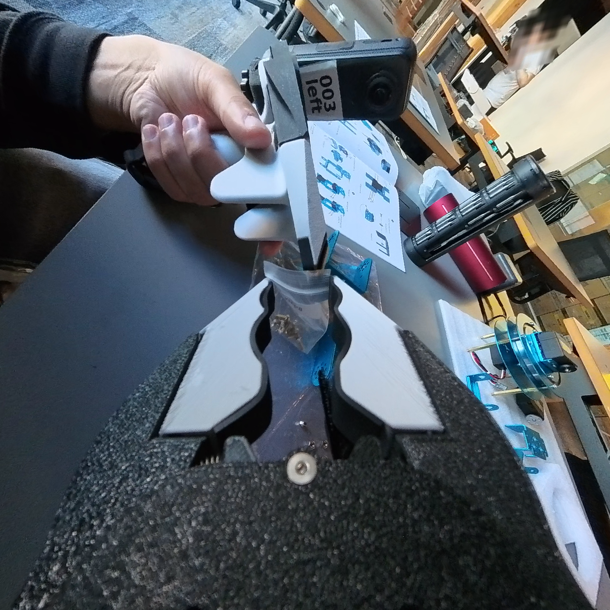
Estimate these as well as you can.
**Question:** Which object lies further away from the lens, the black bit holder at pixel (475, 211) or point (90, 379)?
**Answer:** the black bit holder at pixel (475, 211)

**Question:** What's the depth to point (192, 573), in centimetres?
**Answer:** approx. 3.9 centimetres

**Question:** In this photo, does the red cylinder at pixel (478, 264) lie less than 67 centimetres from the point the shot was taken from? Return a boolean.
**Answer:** true

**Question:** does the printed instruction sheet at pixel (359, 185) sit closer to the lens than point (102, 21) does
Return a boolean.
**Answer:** true

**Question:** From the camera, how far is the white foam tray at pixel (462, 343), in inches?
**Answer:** approx. 15.7 inches

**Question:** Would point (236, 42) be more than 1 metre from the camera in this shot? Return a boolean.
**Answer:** true

